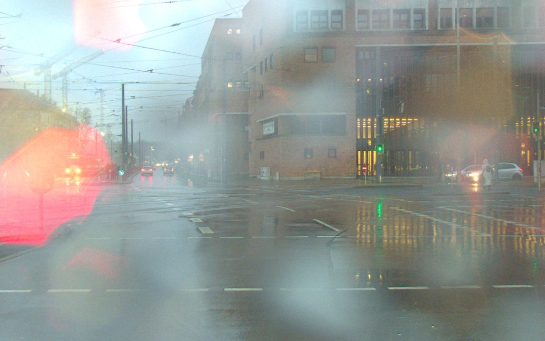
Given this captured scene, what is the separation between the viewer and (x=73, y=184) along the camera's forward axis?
256 ft

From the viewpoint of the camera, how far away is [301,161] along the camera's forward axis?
66.7 meters

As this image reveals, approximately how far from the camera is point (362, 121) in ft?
219

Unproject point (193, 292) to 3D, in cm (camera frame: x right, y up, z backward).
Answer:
(-94, -139, -781)

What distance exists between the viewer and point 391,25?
2601 inches

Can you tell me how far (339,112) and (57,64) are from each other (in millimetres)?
56498

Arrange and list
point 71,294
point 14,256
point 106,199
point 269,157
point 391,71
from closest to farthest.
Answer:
point 71,294 → point 14,256 → point 106,199 → point 391,71 → point 269,157

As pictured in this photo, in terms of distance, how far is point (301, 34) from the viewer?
6771 cm

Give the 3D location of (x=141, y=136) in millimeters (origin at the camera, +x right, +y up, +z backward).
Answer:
(-11503, 2837, -57460)

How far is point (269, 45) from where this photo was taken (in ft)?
236

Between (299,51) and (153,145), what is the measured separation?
1867cm

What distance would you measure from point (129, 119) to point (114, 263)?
158 feet

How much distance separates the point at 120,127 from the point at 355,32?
25696 millimetres

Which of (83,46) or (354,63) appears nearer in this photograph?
(83,46)

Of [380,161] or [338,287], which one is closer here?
[338,287]

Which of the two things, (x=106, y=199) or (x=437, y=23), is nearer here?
(x=106, y=199)

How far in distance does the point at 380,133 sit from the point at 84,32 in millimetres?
48837

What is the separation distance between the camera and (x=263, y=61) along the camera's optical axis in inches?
2914

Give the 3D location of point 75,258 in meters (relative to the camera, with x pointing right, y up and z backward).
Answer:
(-3.24, -1.37, -10.77)

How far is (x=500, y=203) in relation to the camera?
1617 inches

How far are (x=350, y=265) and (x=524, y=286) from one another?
102 inches

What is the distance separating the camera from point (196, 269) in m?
9.38

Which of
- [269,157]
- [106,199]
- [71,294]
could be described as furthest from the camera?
[269,157]
